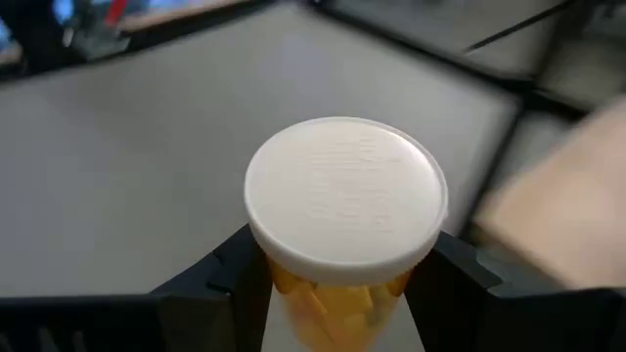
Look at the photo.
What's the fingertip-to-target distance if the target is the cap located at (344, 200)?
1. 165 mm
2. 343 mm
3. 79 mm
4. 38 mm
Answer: 4.
